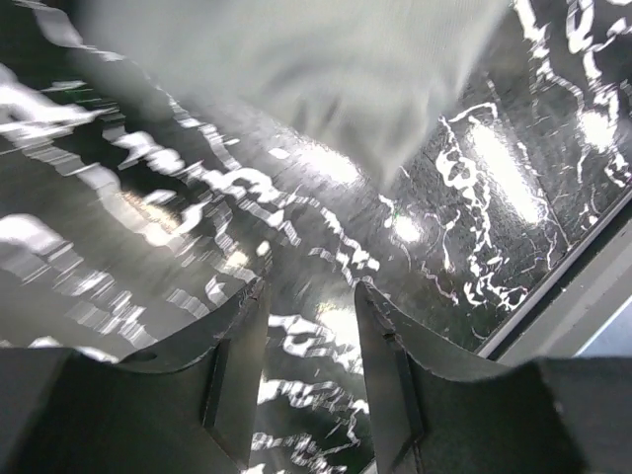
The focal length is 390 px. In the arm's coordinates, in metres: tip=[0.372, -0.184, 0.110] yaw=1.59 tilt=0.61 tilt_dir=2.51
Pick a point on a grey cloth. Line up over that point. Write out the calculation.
Grey cloth: pixel (362, 74)
Spot straight below the gripper: (251, 216)
Offset right in the picture ≈ 0.068 m
Offset up in the picture ≈ 0.080 m
Picture right, in the arm's axes = (cos(yaw), sin(yaw)) = (cos(1.59), sin(1.59)) = (-0.019, 1.000)
Picture up, in the arm's axes = (-sin(yaw), cos(yaw)) = (-1.000, -0.019)
Move = offset right · picture right + offset up · picture up = 0.068 · (-0.019, 1.000) + 0.080 · (-1.000, -0.019) = (-0.081, 0.066) m
New position = tip + move = (0.372, -0.184) + (-0.081, 0.066) = (0.291, -0.118) m
Length of the move = √((-0.081)² + 0.066²) = 0.104 m
Already lined up (within 0.02 m)? 0.104 ≥ 0.02, so no
